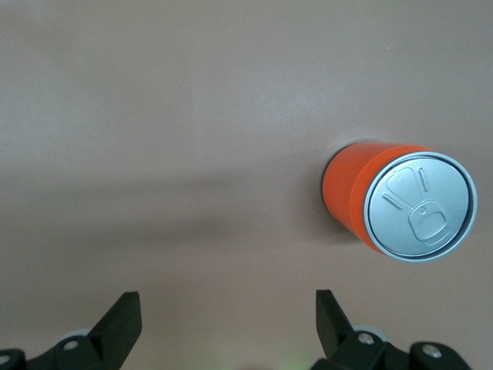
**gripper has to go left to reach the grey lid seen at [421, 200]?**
no

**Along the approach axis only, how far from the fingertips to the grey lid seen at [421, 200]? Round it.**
27 cm

